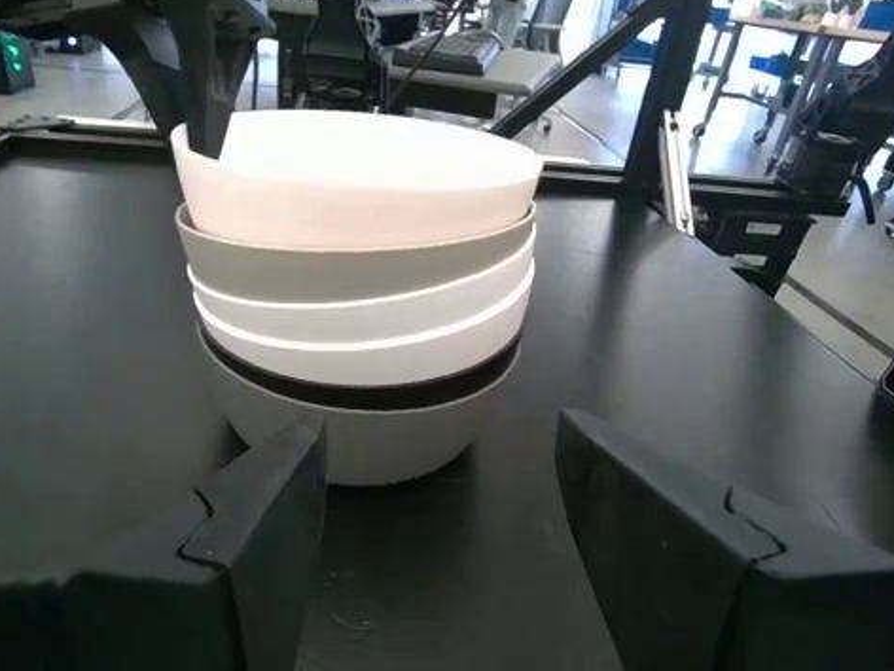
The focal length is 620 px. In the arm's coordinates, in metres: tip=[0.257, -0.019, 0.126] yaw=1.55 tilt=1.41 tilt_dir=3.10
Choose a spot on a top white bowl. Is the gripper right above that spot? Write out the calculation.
Top white bowl: at (391, 165)
Where the gripper would land: below the picture
Gap right in the picture ≈ -0.010 m
Gap up in the picture ≈ 0.222 m
Picture right, in the arm's axes = (cos(yaw), sin(yaw)) = (cos(1.55), sin(1.55)) = (0.021, 1.000)
Picture up, in the arm's axes = (-sin(yaw), cos(yaw)) = (-1.000, 0.021)
Move = gap right × picture right + gap up × picture up = -0.010 × (0.021, 1.000) + 0.222 × (-1.000, 0.021) = (-0.222, -0.005) m
Target = tip + move = (0.257, -0.019) + (-0.222, -0.005) = (0.035, -0.024) m
Distance to move = √((-0.222)² + (-0.005)²) = 0.222 m
Lined up (within 0.02 m)? 0.222 ≥ 0.02, so no
